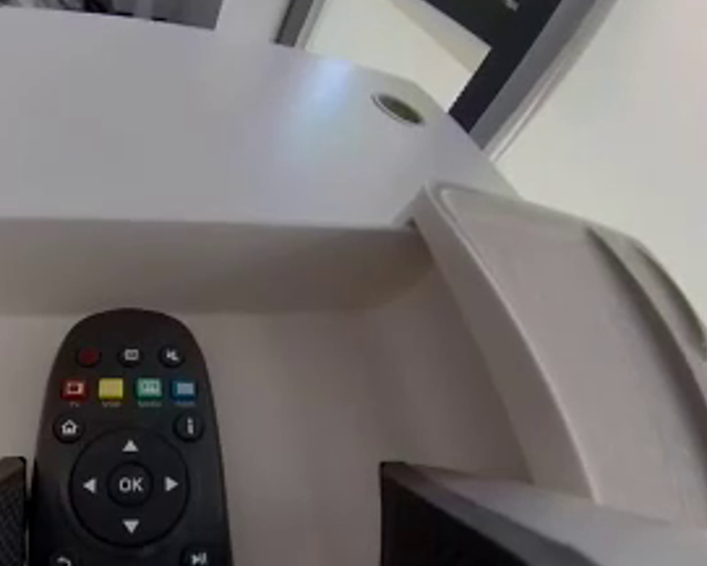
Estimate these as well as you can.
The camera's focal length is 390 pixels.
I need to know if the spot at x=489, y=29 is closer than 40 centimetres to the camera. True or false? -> False.
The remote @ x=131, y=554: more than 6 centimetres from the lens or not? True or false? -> True.
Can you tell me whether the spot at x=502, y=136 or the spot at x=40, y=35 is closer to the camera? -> The spot at x=40, y=35.
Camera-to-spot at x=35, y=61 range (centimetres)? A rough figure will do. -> 20 centimetres.
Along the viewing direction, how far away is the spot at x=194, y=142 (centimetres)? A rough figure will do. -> 22 centimetres.
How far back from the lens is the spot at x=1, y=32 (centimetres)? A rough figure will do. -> 21 centimetres.
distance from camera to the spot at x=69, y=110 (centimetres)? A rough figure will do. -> 19 centimetres.
